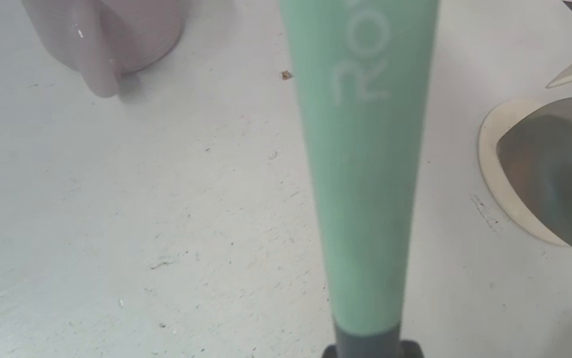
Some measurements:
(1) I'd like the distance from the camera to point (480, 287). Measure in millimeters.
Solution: 302 mm or so.
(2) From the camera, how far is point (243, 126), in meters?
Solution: Approximately 0.336 m.
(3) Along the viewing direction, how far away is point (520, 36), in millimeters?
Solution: 431 mm.
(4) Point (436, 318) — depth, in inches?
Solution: Its depth is about 11.3 in.
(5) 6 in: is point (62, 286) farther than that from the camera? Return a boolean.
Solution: True
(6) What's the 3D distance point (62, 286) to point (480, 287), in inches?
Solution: Around 11.4 in, point to point.
